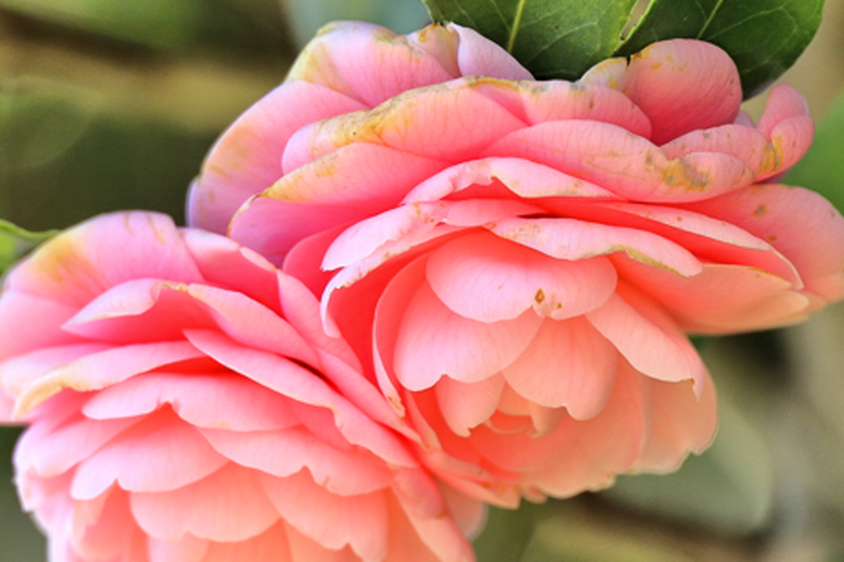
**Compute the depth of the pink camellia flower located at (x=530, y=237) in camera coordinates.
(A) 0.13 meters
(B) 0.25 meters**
B

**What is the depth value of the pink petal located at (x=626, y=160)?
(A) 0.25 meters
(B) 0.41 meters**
A

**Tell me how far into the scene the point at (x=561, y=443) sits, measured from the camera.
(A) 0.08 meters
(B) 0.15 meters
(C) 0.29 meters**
C

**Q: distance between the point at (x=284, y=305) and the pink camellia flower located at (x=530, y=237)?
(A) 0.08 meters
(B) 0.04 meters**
B

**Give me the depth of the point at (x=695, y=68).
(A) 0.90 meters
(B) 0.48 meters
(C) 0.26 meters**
C

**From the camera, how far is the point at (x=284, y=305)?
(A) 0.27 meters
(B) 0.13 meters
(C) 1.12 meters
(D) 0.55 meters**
A

